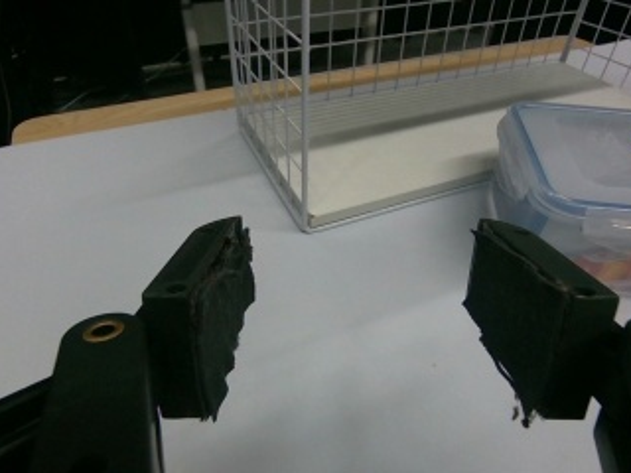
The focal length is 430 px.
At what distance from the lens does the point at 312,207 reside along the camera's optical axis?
11.59 inches

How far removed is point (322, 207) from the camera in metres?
0.295

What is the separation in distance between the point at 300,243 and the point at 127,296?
11.1 cm

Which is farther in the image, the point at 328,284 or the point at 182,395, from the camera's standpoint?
the point at 328,284

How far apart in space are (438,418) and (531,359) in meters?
0.135

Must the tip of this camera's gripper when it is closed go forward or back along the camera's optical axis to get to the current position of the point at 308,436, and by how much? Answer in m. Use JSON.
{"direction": "forward", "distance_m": 0.080}

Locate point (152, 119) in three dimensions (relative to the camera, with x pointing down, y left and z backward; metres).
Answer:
(-0.121, 0.167, -0.437)

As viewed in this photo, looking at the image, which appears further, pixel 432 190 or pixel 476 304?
pixel 432 190

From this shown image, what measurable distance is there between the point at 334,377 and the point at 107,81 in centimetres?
164.0

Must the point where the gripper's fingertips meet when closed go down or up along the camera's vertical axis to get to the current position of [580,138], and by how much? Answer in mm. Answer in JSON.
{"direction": "up", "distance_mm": 67}

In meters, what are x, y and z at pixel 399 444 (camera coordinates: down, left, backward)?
(0.093, -0.038, -0.190)

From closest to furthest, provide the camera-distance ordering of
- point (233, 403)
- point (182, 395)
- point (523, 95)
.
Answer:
point (182, 395)
point (233, 403)
point (523, 95)

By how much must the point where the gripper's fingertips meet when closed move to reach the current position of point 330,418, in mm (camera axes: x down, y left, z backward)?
(79, 4, -86)

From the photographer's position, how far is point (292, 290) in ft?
0.839

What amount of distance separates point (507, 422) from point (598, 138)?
0.180 m

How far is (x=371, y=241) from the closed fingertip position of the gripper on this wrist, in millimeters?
179

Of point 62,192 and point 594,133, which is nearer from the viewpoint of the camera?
point 594,133

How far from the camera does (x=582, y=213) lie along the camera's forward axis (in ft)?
0.704

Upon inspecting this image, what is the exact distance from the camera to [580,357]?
0.074 metres

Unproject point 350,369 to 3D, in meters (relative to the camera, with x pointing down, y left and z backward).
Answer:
(0.068, -0.018, -0.218)

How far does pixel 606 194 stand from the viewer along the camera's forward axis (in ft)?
0.716

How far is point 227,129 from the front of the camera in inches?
15.51

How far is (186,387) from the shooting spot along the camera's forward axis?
7.4cm

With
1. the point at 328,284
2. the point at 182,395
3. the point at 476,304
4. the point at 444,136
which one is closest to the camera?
the point at 182,395

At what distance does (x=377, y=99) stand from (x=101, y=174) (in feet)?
0.840

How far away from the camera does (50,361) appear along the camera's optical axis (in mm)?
216
